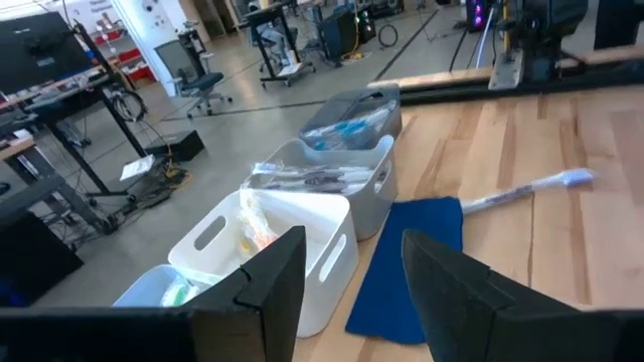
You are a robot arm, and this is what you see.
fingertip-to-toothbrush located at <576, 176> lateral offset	29 centimetres right
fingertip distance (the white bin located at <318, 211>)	29 centimetres
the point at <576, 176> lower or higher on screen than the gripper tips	higher
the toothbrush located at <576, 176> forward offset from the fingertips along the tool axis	27 centimetres
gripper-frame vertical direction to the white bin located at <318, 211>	down
